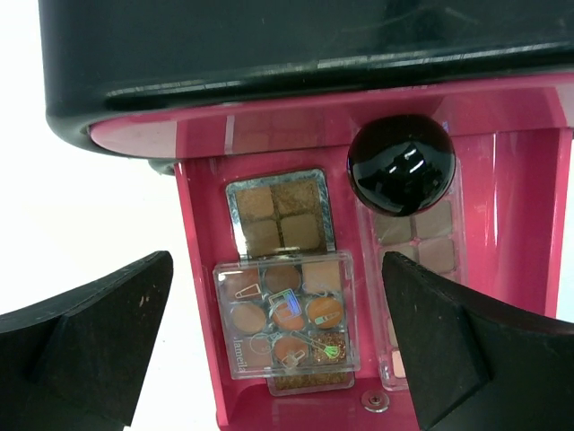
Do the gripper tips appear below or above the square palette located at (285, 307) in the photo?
The gripper tips appear above the square palette located at (285, 307) in the photo.
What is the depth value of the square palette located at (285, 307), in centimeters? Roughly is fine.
That's 18 cm.
